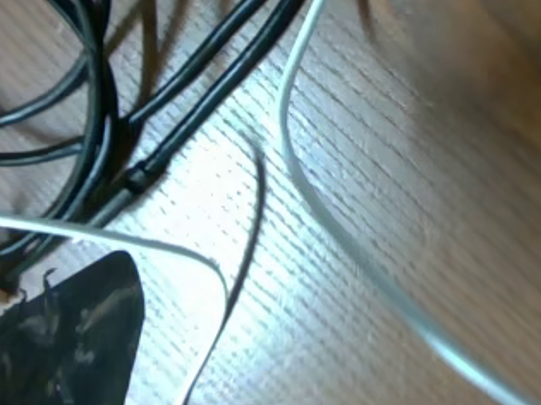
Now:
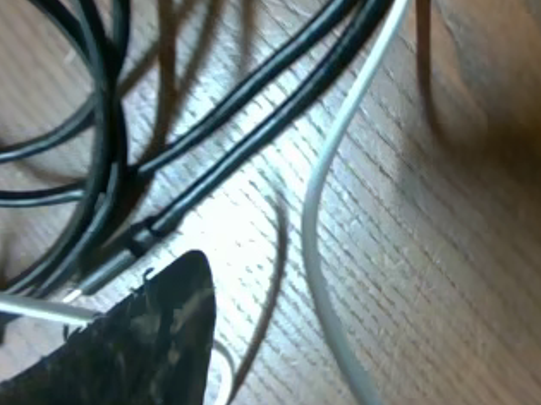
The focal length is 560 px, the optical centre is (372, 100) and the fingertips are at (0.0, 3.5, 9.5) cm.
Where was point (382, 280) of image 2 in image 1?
[341, 191]
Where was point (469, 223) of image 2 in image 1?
[408, 133]
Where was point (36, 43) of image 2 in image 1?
[29, 21]
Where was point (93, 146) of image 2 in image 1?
[88, 102]
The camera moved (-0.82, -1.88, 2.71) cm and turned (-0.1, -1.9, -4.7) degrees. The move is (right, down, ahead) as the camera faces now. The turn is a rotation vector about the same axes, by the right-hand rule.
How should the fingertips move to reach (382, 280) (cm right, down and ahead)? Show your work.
Match in image 1: (341, 191)
Lens distortion: small
Corrected for the turn = (341, 191) rotated by (0.1, 1.9, 4.7) degrees = (352, 188)
Disparity in y = 188 - 280 = -92 px
Pixels from centre = 188 - 100 = 88 px
Depth = (focal length * move down - pixels from centre * move ahead) / disparity = (560 * (-1.88) - 88 * 2.71) / (-92) = (-1052.8 - 238.48) / (-92) = -1291.28 / (-92) = 14.0 cm
Right of the camera = (x - centre x) * depth / focal length = (382 - 372) * 14.0 / 560 = 0.2 cm
Down from the camera = (y - centre y) * depth / focal length = (280 - 100) * 14.0 / 560 = 4.5 cm
Offset = (right, down, depth) - fingertips = (0.2, 4.5, 14.0) - (0.0, 3.5, 9.5) = (0.2, 1.0, 4.5) cm
Would closing now pinch that exact spot? no
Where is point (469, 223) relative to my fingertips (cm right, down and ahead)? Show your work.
Match in image 1: (408, 133)
Lens distortion: small
Corrected for the turn = (408, 133) rotated by (0.1, 1.9, 4.7) degrees = (424, 136)
Disparity in y = 136 - 223 = -87 px
Pixels from centre = 136 - 100 = 36 px
Depth = (focal length * move down - pixels from centre * move ahead) / disparity = (560 * (-1.88) - 36 * 2.71) / (-87) = (-1052.8 - 97.56) / (-87) = -1150.36 / (-87) = 13.2 cm
Right of the camera = (x - centre x) * depth / focal length = (469 - 372) * 13.2 / 560 = 2.3 cm
Down from the camera = (y - centre y) * depth / focal length = (223 - 100) * 13.2 / 560 = 2.9 cm
Offset = (right, down, depth) - fingertips = (2.3, 2.9, 13.2) - (0.0, 3.5, 9.5) = (2.3, -0.6, 3.7) cm
Would closing now pinch that exact spot? no
